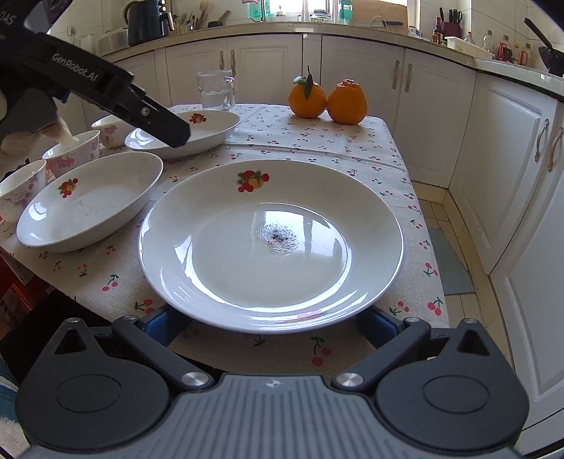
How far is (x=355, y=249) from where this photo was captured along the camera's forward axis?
0.566ft

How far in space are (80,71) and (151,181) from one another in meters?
0.171

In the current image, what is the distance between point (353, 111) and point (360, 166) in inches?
7.81

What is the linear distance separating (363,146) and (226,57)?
1.072m

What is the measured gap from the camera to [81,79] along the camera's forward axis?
8.1cm

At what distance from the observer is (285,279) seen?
6.20 inches

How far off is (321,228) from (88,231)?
18.4 cm

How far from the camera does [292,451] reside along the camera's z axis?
3.6 centimetres

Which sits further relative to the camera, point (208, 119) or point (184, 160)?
point (208, 119)

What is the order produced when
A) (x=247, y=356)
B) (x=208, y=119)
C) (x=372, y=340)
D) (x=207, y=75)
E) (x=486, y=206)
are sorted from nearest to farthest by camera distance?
1. (x=372, y=340)
2. (x=247, y=356)
3. (x=208, y=119)
4. (x=207, y=75)
5. (x=486, y=206)

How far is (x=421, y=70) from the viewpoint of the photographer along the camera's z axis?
0.848 m

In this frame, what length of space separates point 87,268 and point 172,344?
0.109 m

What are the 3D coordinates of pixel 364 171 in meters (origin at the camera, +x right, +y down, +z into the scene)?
(0.112, -0.088, 0.304)

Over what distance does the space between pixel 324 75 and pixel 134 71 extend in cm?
109.5

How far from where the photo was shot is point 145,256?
0.139m

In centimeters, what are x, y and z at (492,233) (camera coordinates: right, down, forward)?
(80.4, -3.4, 71.7)

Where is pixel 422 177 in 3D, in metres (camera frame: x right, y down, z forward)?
(0.783, -0.341, 1.193)

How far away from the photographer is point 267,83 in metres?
1.103

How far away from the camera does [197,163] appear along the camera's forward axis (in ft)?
1.040

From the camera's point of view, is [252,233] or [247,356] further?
[252,233]

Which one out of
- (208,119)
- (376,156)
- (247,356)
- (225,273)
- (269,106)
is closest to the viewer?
(247,356)

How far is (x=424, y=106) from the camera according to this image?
3.133 feet

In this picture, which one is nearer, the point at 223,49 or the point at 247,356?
the point at 247,356
